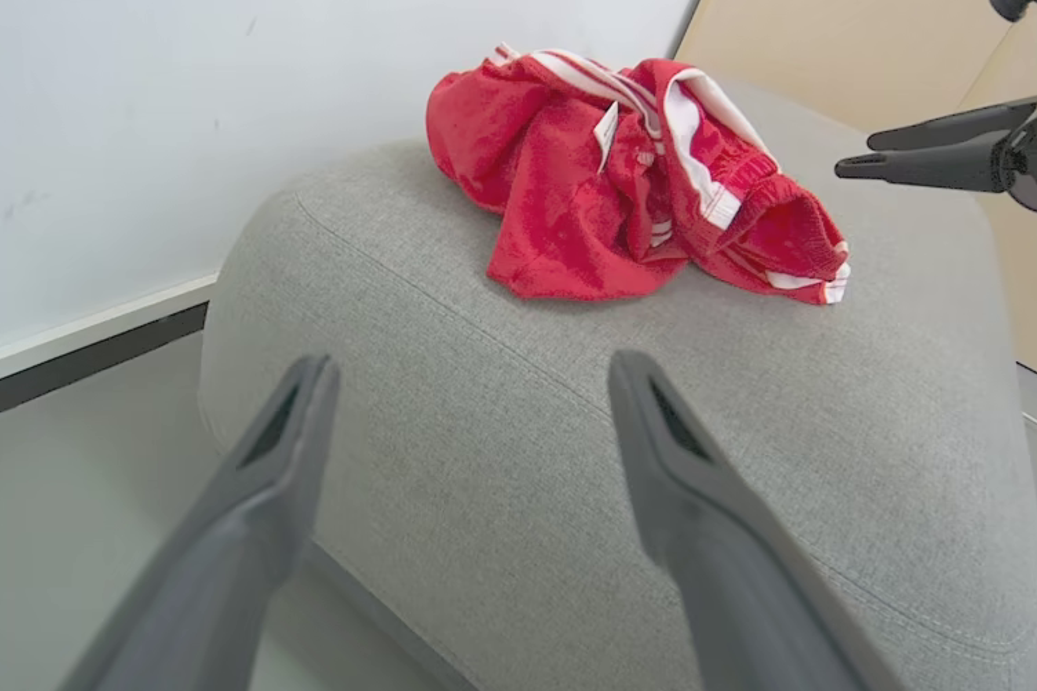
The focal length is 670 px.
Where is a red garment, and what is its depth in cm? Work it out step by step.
Pixel: (618, 160)
Endpoints: (633, 296), (643, 62)
Size in pixels = √((643 - 633)² + (296 - 62)²) = 234 px
Physical size ≈ 13.5 cm
Distance from the camera = focal length × physical size / size in pixels = 670 × 13.5 / 234 = 38.7 cm
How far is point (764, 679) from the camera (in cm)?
6.1
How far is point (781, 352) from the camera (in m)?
0.404
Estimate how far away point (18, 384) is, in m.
0.630
